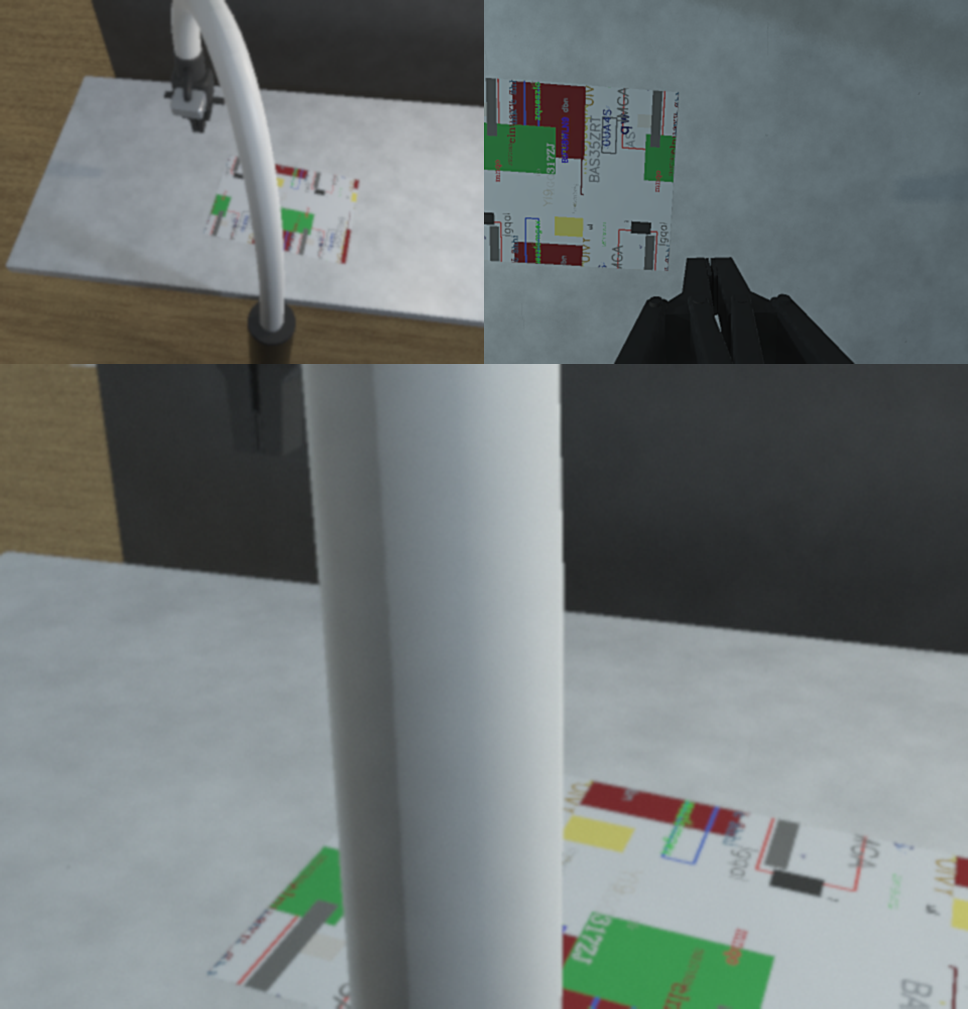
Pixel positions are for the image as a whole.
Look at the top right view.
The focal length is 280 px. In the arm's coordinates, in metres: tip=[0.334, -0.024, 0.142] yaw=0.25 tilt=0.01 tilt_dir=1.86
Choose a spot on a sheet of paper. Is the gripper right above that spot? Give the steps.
Sheet of paper: pixel (542, 171)
Where the gripper would land: (695, 201)
Error right in the image ~ -0.175 m
Error up in the image ~ 0.037 m
Image right, in the arm's axes = (cos(yaw), sin(yaw)) = (cos(0.25), sin(0.25)) = (0.969, 0.247)
Image up, in the arm's axes = (-sin(yaw), cos(yaw)) = (-0.247, 0.969)
Move = error right * image right + error up * image up = -0.175 * (0.969, 0.247) + 0.037 * (-0.247, 0.969) = (-0.179, -0.007) m
Goal = tip + move = (0.334, -0.024) + (-0.179, -0.007) = (0.155, -0.031) m
Length of the move = sqrt((-0.179)**2 + (-0.007)**2) = 0.179 m
Lined up (within 0.02 m)? 0.179 >= 0.02, so no
